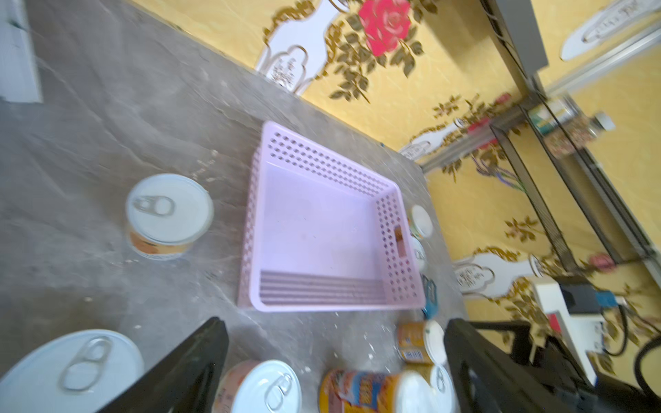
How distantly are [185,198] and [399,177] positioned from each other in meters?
0.63

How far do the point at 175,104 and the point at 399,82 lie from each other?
0.52 m

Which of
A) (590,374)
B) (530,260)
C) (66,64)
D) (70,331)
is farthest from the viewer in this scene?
(530,260)

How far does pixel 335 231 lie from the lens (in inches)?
18.44

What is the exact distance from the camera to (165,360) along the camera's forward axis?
0.243ft

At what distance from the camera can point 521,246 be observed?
69.3 centimetres

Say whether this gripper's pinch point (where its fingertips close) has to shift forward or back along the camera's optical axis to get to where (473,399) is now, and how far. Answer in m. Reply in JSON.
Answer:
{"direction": "back", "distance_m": 0.018}

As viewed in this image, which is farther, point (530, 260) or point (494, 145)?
point (494, 145)

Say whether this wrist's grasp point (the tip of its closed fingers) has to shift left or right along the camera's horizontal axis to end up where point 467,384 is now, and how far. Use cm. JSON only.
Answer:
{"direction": "right", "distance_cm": 4.7}

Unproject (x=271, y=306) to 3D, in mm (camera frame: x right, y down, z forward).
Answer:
(-64, 107, 247)

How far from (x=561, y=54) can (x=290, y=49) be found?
695 mm

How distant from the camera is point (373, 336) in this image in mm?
429

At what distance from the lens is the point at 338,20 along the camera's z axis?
468 mm

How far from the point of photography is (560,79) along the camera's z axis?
2.168ft

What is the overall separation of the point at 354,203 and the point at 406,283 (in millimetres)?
195

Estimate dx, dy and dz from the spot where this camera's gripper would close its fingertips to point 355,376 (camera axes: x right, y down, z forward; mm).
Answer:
(31, 163, 202)

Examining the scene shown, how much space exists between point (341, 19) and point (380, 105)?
0.25 metres

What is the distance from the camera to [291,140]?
1.278 feet

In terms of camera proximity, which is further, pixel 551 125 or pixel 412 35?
pixel 551 125

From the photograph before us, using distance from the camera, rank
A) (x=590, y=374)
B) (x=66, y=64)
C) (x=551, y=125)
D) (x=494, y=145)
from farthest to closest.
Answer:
(x=494, y=145), (x=551, y=125), (x=66, y=64), (x=590, y=374)

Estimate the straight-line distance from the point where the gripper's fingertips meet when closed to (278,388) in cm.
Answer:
20.8

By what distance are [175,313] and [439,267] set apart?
66.3 centimetres

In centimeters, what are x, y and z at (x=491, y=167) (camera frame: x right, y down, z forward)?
(54.8, -10.7, 79.2)

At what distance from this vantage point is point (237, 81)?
1.499 feet

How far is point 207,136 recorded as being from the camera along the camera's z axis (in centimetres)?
36.8

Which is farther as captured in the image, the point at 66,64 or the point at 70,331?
the point at 66,64

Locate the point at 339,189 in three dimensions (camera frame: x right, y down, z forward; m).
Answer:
(0.018, -0.023, 0.527)
